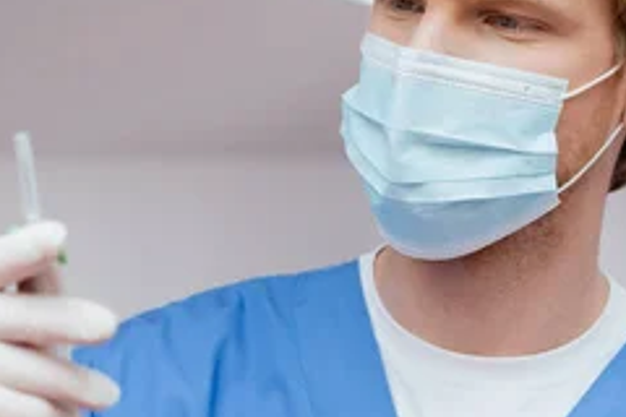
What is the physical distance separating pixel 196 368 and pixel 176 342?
3cm

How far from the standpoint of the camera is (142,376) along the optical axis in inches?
51.6

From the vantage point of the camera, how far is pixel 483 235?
128 centimetres

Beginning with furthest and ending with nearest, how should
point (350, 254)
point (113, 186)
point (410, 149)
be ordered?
point (350, 254) → point (113, 186) → point (410, 149)

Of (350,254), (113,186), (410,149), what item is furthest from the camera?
(350,254)

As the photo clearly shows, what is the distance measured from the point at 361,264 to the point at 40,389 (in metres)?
0.61

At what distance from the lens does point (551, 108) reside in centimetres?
127

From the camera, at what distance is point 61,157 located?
2.87 meters

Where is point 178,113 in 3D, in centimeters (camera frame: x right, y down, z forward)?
(-23, -16, 291)

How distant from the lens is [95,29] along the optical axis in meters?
2.41

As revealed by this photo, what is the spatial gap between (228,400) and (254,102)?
1.75 metres

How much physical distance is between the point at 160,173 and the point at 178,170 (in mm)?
62

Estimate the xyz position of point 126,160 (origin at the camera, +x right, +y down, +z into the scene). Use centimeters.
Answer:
(-34, -9, 303)

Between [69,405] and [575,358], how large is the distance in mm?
572

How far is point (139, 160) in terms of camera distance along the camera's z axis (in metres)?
3.07

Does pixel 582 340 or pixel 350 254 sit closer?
pixel 582 340

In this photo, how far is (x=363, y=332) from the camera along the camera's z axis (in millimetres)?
1348

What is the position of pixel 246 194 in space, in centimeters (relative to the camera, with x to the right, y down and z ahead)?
(-13, -3, 338)

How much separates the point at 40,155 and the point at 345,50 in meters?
0.56

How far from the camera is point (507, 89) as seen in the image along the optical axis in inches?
49.4

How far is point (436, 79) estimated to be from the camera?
1.25 m

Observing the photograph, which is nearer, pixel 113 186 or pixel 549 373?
pixel 549 373
